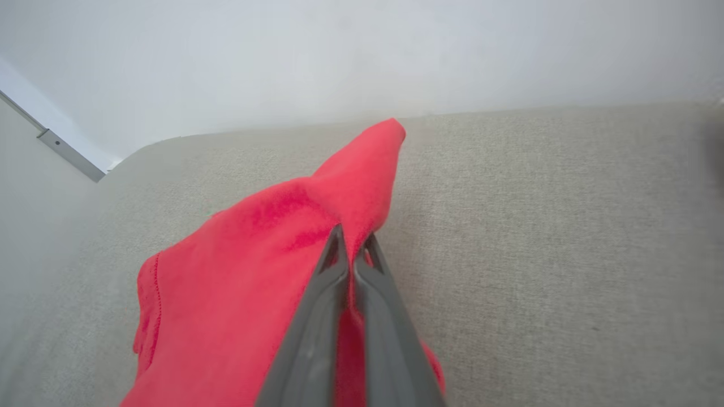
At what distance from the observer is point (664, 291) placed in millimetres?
133

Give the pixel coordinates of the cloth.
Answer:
(255, 282)

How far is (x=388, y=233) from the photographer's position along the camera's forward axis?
188mm
